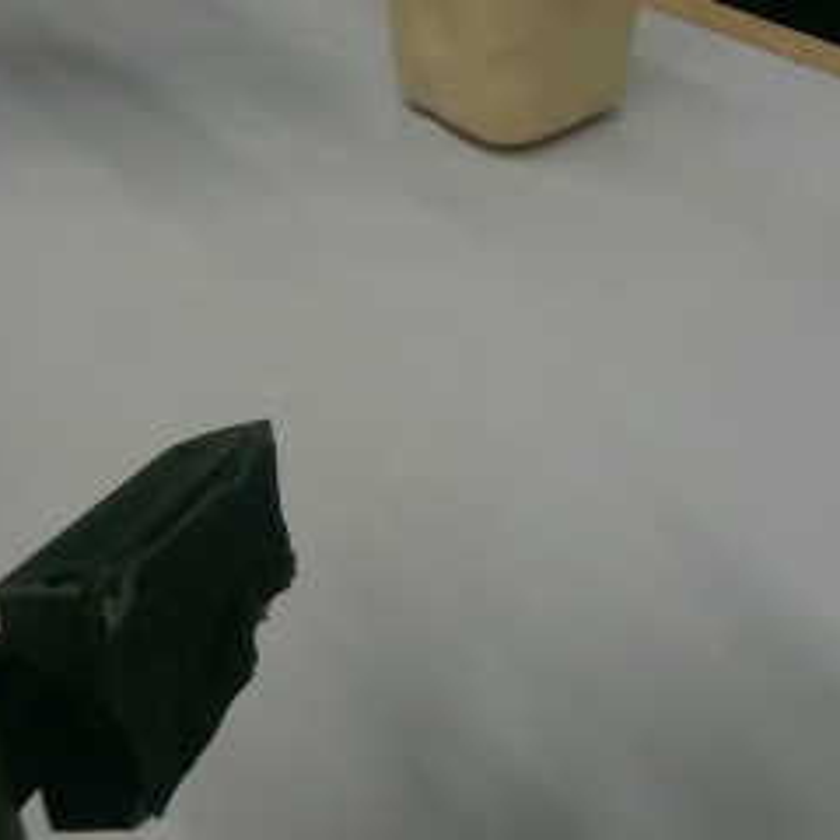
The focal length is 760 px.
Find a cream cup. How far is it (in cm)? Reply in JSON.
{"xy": [516, 64], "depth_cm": 28.5}
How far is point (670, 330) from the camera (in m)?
0.246
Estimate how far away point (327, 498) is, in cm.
19.3
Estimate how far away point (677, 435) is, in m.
0.214
